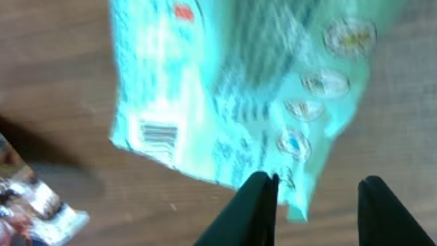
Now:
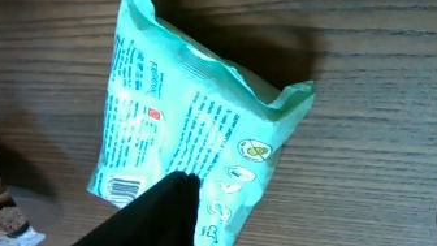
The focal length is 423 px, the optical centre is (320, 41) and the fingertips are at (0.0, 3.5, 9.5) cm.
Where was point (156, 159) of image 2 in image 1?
[197, 84]
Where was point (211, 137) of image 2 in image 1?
[279, 26]
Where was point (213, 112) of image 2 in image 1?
out of view
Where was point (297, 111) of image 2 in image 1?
out of view
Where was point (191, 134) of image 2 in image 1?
[248, 28]
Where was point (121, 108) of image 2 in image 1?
[134, 11]
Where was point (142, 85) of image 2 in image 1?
out of view
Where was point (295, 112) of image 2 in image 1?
out of view
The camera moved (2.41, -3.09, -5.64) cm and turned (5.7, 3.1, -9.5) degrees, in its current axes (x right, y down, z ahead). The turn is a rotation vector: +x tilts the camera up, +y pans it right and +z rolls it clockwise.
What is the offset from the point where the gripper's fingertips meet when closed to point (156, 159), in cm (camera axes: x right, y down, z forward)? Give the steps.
In image 1: (197, 84)
Lens distortion: small
With the camera's turn undone = (197, 84) rotated by (-5.7, -3.1, 9.5) degrees = (161, 104)
Shift in y = 104 - 159 = -55 px
Pixels from centre = 104 - 41 = 63 px
Depth = (focal length * move down - pixels from centre * move ahead) / shift = (423 * (-3.09) - 63 * (-5.64)) / (-55) = (-1307.07 - (-355.32)) / (-55) = -951.75 / (-55) = 17.3 cm
Right of the camera = (x - centre x) * depth / focal length = (156 - 320) * 17.3 / 423 = -6.7 cm
Down from the camera = (y - centre y) * depth / focal length = (159 - 41) * 17.3 / 423 = 4.8 cm
From the fingertips = (right, down, depth) - fingertips = (-6.7, 4.8, 17.3) - (0.0, 3.5, 9.5) = (-6.7, 1.3, 7.8) cm
Between the fingers? no
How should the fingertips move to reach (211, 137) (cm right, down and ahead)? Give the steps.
In image 1: (279, 26)
Lens distortion: small
With the camera's turn undone = (279, 26) rotated by (-5.7, -3.1, 9.5) degrees = (255, 59)
Shift in y = 59 - 137 = -78 px
Pixels from centre = 59 - 41 = 18 px
Depth = (focal length * move down - pixels from centre * move ahead) / shift = (423 * (-3.09) - 18 * (-5.64)) / (-78) = (-1307.07 - (-101.52)) / (-78) = -1205.55 / (-78) = 15.5 cm
Right of the camera = (x - centre x) * depth / focal length = (211 - 320) * 15.5 / 423 = -4.0 cm
Down from the camera = (y - centre y) * depth / focal length = (137 - 41) * 15.5 / 423 = 3.5 cm
From the fingertips = (right, down, depth) - fingertips = (-4.0, 3.5, 15.5) - (0.0, 3.5, 9.5) = (-4.0, 0.0, 6.0) cm
Between the fingers? no
